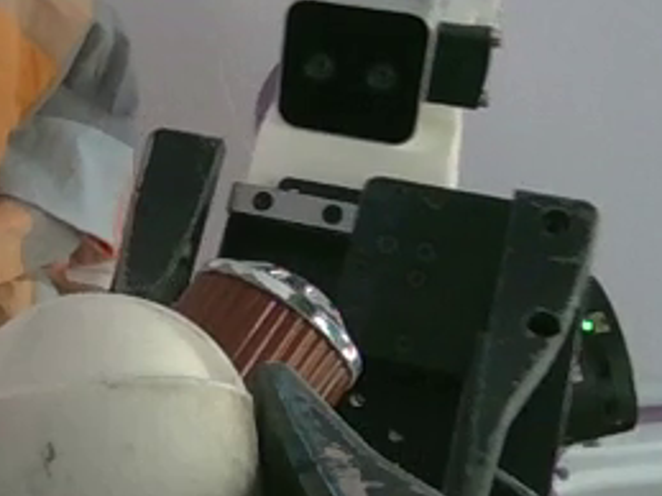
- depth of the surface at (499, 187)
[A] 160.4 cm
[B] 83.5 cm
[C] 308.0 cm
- B
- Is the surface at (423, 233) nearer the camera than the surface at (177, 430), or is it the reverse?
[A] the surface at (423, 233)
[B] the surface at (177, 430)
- B
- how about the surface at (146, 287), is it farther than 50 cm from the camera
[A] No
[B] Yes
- A
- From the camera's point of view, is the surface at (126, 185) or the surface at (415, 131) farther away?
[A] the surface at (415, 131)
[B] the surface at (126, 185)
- B
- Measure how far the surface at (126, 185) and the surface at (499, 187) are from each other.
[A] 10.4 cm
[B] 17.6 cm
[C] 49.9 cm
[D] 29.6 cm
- D
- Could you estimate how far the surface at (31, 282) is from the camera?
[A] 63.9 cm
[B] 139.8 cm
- A
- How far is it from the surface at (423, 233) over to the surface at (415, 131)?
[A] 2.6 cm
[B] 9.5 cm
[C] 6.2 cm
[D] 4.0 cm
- D
